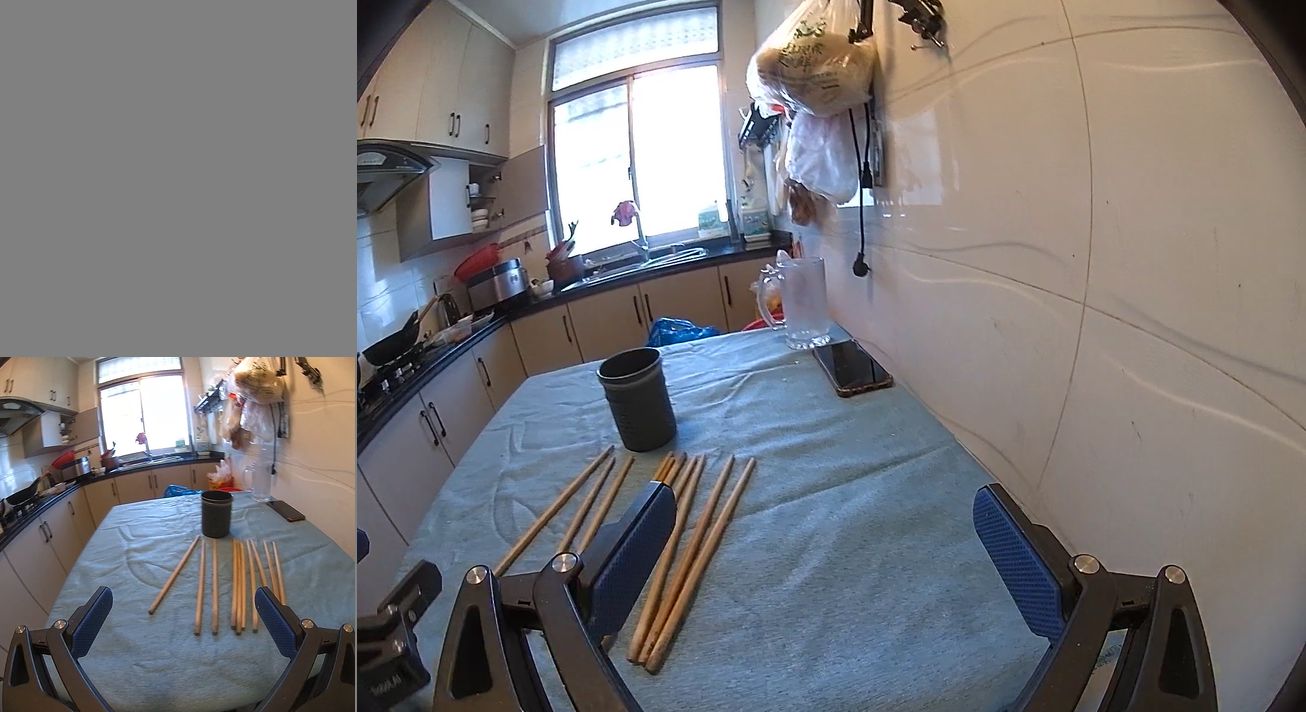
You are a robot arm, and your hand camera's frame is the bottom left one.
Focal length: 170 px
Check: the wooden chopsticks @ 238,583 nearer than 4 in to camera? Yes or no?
No.
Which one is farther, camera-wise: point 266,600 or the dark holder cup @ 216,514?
The dark holder cup @ 216,514.
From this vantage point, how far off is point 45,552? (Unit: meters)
0.837 m.
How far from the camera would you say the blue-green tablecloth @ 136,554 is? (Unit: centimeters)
37.8 cm.
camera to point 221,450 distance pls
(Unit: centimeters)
148.4 cm.
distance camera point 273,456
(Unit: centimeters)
71.9 cm.
